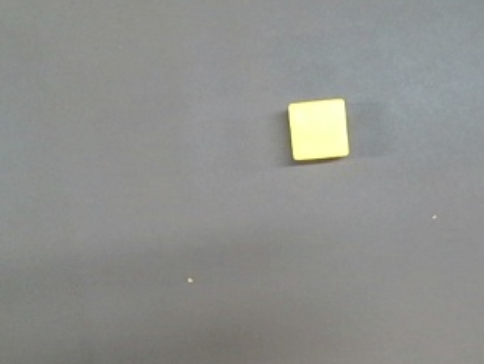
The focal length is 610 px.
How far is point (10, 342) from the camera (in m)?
0.61
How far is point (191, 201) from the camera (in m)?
0.58
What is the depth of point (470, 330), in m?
0.60
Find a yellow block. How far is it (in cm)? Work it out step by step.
Position in the image: (317, 121)
Endpoints: (316, 100), (322, 159)
Span in pixels = √((322 - 316)² + (159 - 100)²) = 59 px
Real span ≈ 5.1 cm
Depth = focal length × real span / span in pixels = 610 × 5.1 / 59 = 52.7 cm
